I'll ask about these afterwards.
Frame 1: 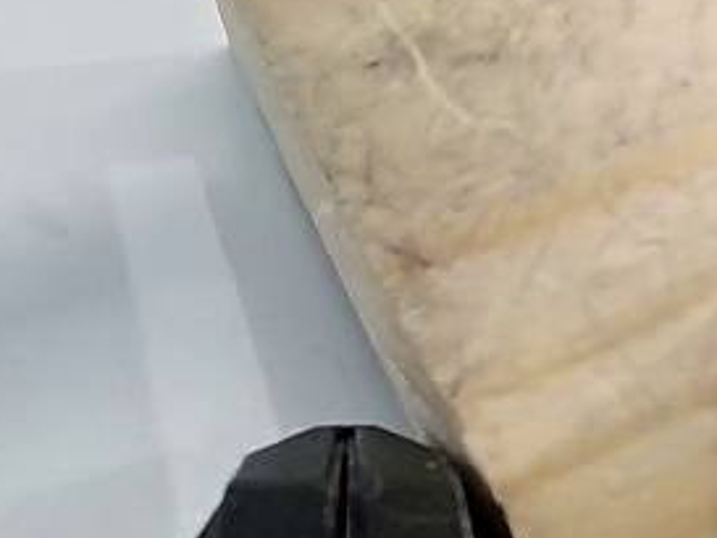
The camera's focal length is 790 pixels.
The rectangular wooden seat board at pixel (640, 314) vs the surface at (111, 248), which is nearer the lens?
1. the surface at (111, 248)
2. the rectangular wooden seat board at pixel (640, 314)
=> 2. the rectangular wooden seat board at pixel (640, 314)
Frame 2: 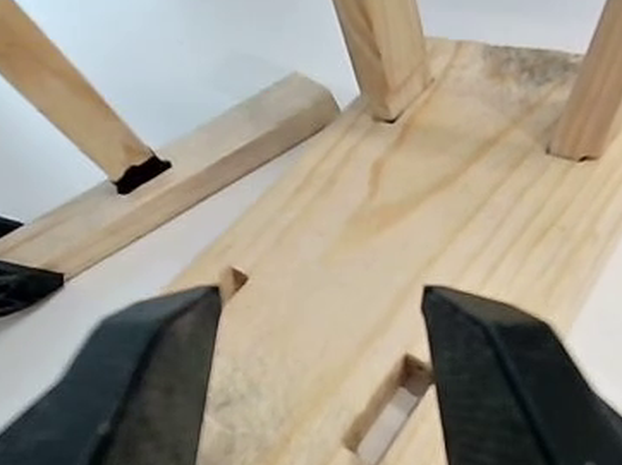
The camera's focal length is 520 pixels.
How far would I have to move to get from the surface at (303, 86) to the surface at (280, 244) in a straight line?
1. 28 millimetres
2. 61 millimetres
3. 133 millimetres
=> 3. 133 millimetres
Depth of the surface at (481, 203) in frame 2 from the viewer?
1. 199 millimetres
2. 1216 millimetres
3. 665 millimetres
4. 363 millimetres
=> 1. 199 millimetres
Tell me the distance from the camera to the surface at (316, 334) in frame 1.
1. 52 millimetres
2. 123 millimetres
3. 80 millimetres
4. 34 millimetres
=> 2. 123 millimetres
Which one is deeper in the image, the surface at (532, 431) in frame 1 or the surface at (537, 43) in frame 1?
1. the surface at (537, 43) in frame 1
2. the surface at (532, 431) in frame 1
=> 1. the surface at (537, 43) in frame 1
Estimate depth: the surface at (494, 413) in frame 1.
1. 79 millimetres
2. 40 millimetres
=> 1. 79 millimetres
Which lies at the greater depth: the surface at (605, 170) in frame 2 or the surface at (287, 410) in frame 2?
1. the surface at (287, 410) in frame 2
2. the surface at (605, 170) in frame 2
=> 2. the surface at (605, 170) in frame 2
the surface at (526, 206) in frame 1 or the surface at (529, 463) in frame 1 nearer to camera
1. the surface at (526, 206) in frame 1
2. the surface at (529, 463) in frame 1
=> 2. the surface at (529, 463) in frame 1
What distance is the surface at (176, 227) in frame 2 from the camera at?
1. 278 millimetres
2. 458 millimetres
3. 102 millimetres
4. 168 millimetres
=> 1. 278 millimetres
